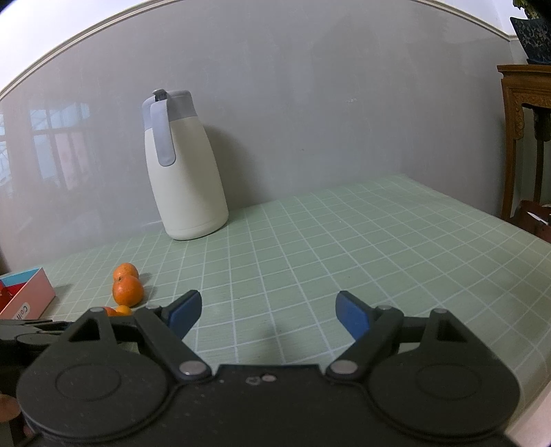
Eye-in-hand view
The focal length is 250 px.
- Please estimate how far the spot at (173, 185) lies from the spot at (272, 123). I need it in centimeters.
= 24.7
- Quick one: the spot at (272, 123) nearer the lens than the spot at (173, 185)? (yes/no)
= No
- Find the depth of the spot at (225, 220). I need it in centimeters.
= 46.7
